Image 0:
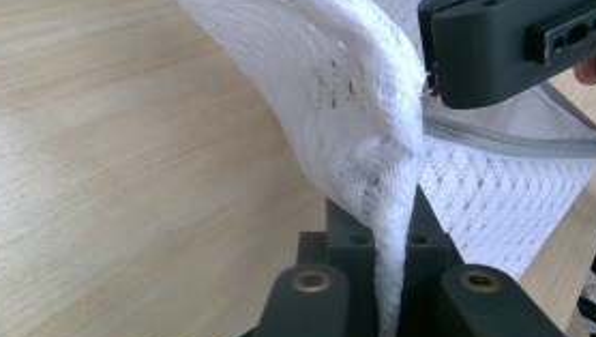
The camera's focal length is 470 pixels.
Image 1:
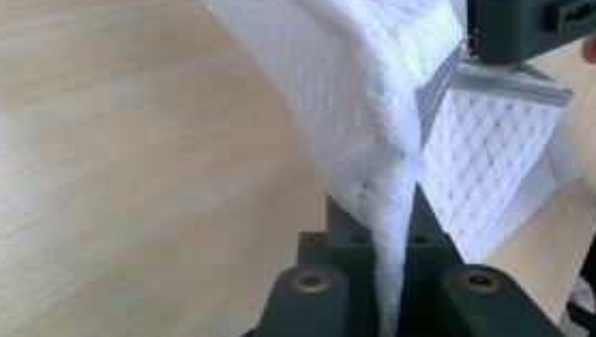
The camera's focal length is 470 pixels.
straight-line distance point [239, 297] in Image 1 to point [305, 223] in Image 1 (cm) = 3.5
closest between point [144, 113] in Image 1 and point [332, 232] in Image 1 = point [332, 232] in Image 1
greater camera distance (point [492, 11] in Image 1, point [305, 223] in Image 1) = point [305, 223] in Image 1
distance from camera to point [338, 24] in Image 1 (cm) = 8.5
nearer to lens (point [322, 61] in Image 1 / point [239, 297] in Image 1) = point [322, 61] in Image 1
